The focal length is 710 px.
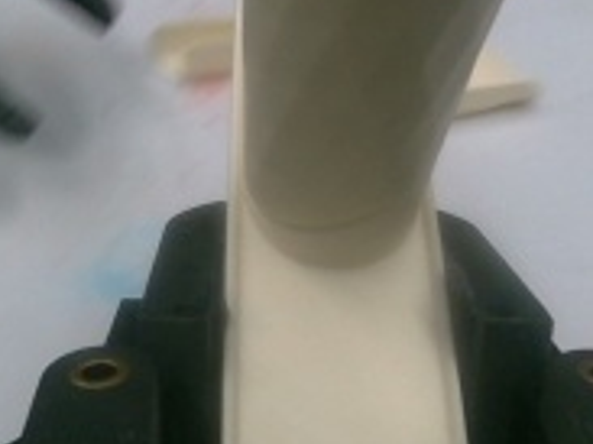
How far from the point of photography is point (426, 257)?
9.4 centimetres

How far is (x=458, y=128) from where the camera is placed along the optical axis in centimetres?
35.5

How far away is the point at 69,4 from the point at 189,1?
0.417ft

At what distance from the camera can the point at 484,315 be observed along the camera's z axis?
0.265ft

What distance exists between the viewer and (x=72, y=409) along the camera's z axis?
6.5cm

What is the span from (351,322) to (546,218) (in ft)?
0.791

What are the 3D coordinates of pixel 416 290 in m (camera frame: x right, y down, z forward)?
(0.015, 0.009, 0.091)

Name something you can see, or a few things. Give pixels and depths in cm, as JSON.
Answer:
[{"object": "brush handle", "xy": [351, 341], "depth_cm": 8.7}]

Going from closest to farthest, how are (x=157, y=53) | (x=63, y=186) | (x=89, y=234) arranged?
(x=89, y=234) → (x=63, y=186) → (x=157, y=53)

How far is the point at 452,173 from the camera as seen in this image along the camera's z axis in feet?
1.079

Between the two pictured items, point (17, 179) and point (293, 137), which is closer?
point (293, 137)

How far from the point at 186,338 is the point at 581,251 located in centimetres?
25.1

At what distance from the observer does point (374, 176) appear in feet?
0.278

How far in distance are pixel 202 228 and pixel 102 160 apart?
253 millimetres

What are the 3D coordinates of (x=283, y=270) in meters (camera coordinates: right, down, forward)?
(-0.002, 0.006, 0.093)

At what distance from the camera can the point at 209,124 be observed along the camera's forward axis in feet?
1.175

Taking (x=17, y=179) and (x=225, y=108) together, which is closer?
(x=17, y=179)

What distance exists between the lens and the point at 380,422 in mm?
80
